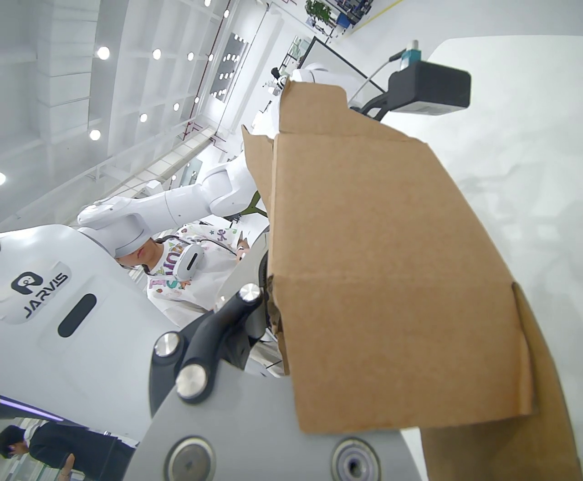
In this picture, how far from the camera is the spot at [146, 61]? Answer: It's about 441.9 centimetres away.
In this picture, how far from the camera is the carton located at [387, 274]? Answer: It's about 6.7 centimetres away.
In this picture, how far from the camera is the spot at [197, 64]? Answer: It's about 576.3 centimetres away.
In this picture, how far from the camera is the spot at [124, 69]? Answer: It's about 409.8 centimetres away.
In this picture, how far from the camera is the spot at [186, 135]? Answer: It's about 661.8 centimetres away.
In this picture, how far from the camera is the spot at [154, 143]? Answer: It's about 589.6 centimetres away.
